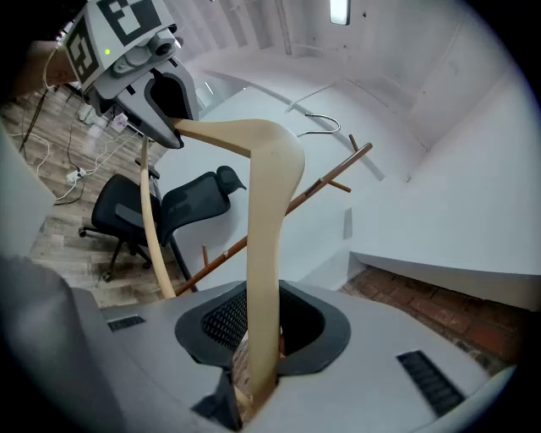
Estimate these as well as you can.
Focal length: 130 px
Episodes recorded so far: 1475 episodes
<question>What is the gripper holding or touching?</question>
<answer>a pale tan, curved wooden-looking piece</answer>
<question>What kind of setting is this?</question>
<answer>an indoor room with white walls and a wood-look floor</answer>
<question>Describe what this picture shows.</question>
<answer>A wide-angle view of a gripper on a pale, curved wooden-looking piece, with another gripper bearing black-and-white markers at upper left and a black office chair, a brown wooden pole and white walls behind.</answer>
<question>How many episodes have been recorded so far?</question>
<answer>1475 episodes</answer>
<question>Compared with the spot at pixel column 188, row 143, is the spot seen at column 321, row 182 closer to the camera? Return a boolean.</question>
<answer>True</answer>
